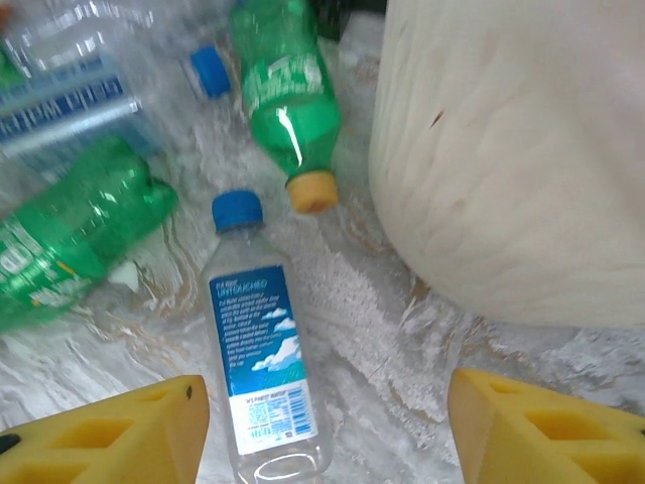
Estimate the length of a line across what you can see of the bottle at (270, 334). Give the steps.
Physical size ≈ 4.9 cm
Edges: (213, 345), (303, 329)
Size in the image = √((303 − 213)² + (345 − 329)²) = 91 px
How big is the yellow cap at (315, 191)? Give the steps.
Physical size ≈ 2.8 cm
Edges: (291, 199), (335, 186)
Size in the image = √((335 − 291)² + (199 − 186)²) = 46 px
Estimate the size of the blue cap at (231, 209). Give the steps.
Physical size ≈ 2.8 cm
Edges: (213, 213), (260, 204)
Size in the image = √((260 − 213)² + (213 − 204)²) = 48 px
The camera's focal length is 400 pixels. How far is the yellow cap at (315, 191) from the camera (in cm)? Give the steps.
Depth = focal length × physical size / size in the image = 400 × 2.8 / 46 = 24.3 cm
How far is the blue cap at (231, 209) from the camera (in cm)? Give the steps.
Depth = focal length × physical size / size in the image = 400 × 2.8 / 48 = 23.3 cm
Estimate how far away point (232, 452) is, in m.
0.200
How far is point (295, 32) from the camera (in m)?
0.253
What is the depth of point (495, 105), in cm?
10.4
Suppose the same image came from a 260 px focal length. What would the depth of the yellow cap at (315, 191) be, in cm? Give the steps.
Depth = focal length × physical size / size in the image = 260 × 2.8 / 46 = 15.8 cm
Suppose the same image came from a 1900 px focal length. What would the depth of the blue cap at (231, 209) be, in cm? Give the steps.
Depth = focal length × physical size / size in the image = 1900 × 2.8 / 48 = 110.8 cm
